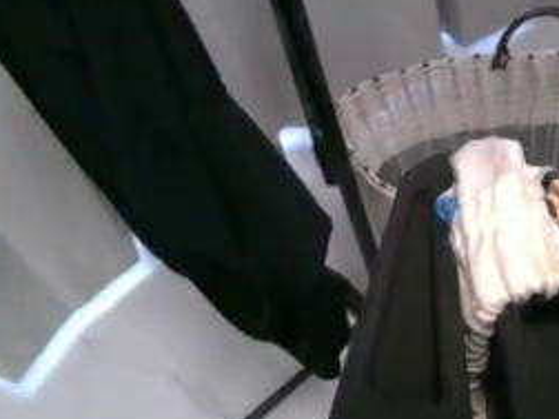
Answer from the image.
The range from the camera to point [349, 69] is 1.60 metres.
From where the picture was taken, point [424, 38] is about 1.70 metres away.
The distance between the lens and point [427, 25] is 1.69 metres.
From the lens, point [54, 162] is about 1.28 metres away.
